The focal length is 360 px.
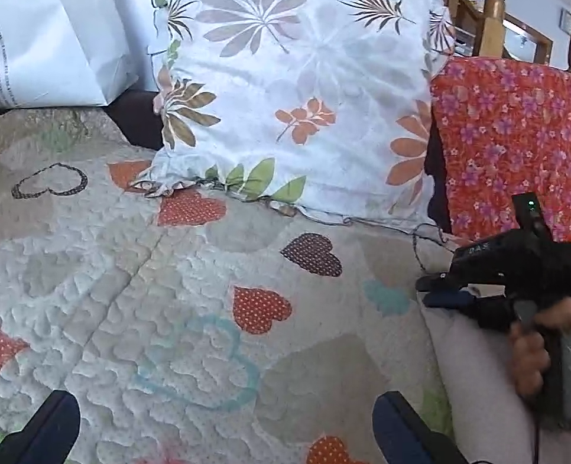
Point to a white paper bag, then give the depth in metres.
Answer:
(38, 41), 0.450 metres

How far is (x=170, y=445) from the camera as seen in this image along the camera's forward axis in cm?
18.3

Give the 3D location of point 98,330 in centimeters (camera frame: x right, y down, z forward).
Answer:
(-14.4, 7.4, 24.8)

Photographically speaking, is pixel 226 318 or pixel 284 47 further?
pixel 284 47

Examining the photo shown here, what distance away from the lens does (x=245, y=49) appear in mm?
490

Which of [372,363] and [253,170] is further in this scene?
[253,170]

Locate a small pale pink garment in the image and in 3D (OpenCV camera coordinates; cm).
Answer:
[492,395], at (16.7, 11.6, 23.0)

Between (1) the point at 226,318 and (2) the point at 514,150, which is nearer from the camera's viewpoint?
(1) the point at 226,318

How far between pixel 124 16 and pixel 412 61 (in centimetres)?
55.9

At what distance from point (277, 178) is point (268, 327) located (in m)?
0.236

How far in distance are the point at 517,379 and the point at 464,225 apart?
437mm

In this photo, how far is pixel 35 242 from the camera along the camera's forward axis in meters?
0.313

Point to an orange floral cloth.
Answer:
[555, 158]

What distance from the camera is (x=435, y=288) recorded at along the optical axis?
0.350m

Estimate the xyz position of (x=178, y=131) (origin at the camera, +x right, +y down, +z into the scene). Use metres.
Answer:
(-0.147, -0.147, 0.493)

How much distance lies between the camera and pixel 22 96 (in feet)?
1.584

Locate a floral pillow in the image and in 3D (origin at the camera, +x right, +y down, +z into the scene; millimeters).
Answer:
(291, 88), at (14, -202, 486)

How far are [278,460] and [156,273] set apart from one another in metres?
0.210

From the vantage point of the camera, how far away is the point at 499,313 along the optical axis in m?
0.306

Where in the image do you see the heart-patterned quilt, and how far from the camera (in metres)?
(125, 305), 0.282 metres

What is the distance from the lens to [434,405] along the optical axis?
0.843 feet

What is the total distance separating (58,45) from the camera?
1.560ft
